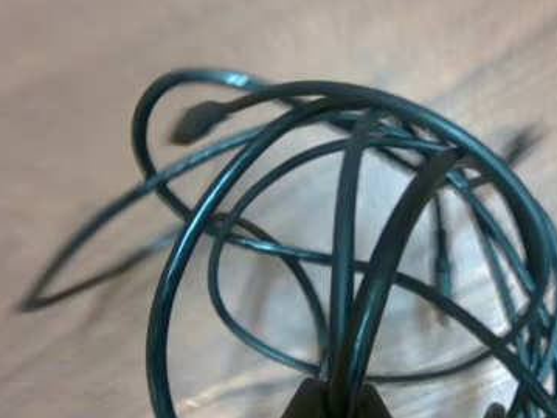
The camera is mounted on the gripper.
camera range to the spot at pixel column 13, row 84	33.0 centimeters
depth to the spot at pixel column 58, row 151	31.2 centimeters
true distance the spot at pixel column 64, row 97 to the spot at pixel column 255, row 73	11.5 centimeters
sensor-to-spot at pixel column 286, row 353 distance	25.7 centimeters
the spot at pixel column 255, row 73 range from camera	30.4 centimeters
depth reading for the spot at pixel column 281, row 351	25.7 centimeters
